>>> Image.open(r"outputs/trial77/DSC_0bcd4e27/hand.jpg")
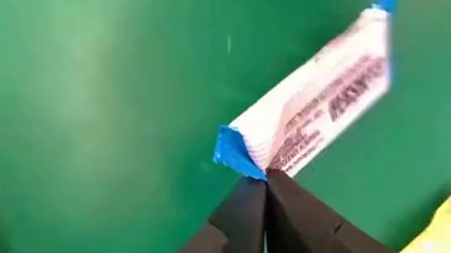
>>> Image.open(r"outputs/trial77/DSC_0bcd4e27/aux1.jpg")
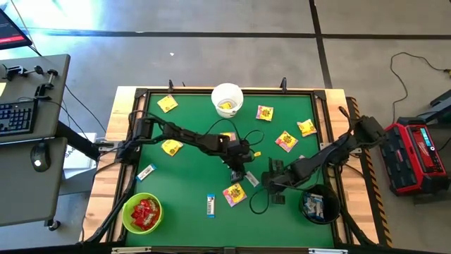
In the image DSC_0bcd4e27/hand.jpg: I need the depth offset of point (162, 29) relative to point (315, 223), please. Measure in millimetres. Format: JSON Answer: {"estimate_mm": 45}
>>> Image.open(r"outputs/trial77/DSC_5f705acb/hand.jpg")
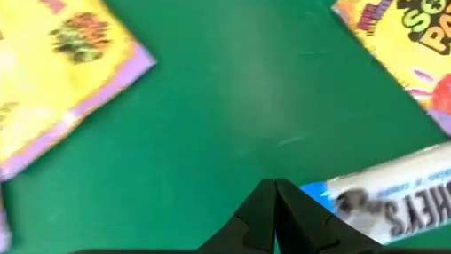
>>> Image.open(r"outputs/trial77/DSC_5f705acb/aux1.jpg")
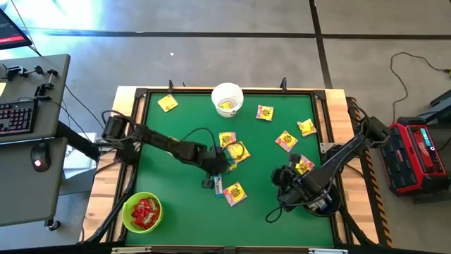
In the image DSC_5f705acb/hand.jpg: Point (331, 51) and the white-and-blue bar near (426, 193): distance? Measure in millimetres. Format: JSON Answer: {"estimate_mm": 74}
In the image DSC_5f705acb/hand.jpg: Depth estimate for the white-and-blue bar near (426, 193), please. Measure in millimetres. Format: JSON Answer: {"estimate_mm": 111}
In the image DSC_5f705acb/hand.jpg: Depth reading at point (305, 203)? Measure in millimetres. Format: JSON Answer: {"estimate_mm": 79}
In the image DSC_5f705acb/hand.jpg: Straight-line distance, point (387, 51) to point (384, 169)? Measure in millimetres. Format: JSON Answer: {"estimate_mm": 51}
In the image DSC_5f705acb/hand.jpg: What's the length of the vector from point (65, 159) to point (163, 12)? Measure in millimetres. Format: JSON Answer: {"estimate_mm": 82}
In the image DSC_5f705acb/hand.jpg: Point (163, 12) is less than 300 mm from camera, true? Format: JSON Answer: {"estimate": true}
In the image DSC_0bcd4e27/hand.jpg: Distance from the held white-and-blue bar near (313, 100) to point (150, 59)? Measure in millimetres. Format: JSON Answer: {"estimate_mm": 49}
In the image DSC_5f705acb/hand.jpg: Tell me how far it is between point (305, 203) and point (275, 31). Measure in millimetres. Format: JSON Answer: {"estimate_mm": 86}
